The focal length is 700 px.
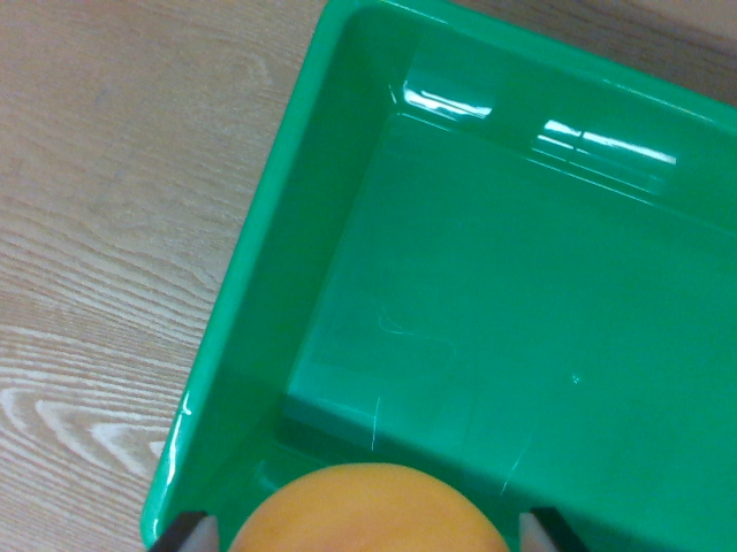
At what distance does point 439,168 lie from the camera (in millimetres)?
440

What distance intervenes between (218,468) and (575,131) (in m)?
0.267

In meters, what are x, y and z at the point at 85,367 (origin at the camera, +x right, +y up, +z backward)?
(-0.194, -0.056, -0.479)

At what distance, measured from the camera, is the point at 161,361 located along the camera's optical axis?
474 mm

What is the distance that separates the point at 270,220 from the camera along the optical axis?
0.323 metres

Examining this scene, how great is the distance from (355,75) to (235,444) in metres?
0.216

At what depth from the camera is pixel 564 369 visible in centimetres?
44.6

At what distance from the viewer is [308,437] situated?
18.15 inches

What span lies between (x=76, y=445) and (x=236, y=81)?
26.9 centimetres

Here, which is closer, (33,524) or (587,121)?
(587,121)

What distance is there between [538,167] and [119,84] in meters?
0.273

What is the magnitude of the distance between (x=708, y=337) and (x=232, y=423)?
29.2cm

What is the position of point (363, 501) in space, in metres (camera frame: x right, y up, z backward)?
(-0.002, -0.043, -0.141)

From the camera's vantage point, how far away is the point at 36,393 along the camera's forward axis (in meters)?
0.484

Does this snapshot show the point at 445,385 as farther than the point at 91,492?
No

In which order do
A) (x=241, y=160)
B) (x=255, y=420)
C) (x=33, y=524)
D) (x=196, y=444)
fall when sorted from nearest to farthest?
(x=196, y=444)
(x=255, y=420)
(x=241, y=160)
(x=33, y=524)

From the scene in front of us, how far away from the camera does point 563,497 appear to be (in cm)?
45.3

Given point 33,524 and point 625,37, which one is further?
point 33,524

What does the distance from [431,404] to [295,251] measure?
0.148 metres

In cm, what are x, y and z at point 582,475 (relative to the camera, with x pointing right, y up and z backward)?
(13.3, -12.2, -45.1)

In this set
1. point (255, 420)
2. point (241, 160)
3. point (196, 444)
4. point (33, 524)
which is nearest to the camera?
point (196, 444)

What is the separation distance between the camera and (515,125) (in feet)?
1.331

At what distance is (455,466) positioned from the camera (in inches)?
17.95
